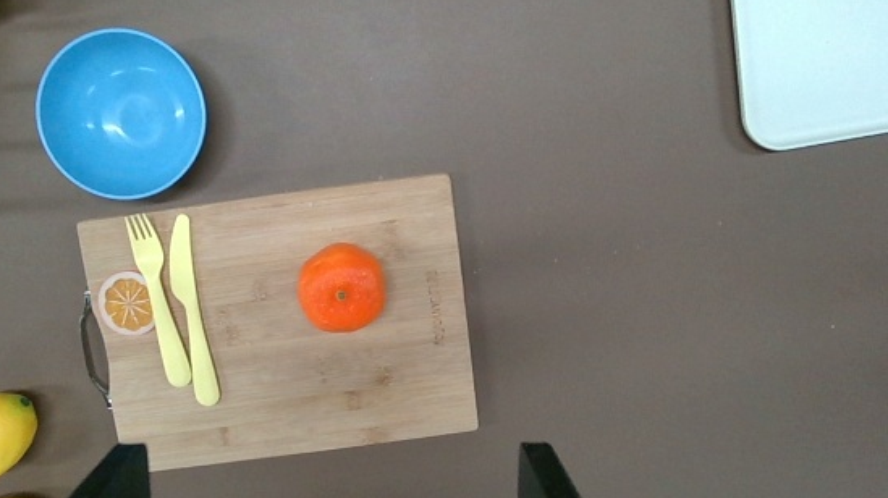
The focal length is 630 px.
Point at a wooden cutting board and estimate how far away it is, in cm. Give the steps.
Location: (387, 392)
Edge pixels: (106, 347), (464, 302)
Size in pixels = sqrt((464 - 106)^2 + (347 - 302)^2) = 361 px
Actual size ≈ 32.1 cm
Depth = focal length * actual size / size in pixels = 630 * 32.1 / 361 = 56.0 cm
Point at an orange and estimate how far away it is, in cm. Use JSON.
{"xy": [340, 285], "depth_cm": 49.4}
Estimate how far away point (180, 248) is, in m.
0.544
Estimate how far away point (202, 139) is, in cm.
55.1
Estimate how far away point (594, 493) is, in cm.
59.2
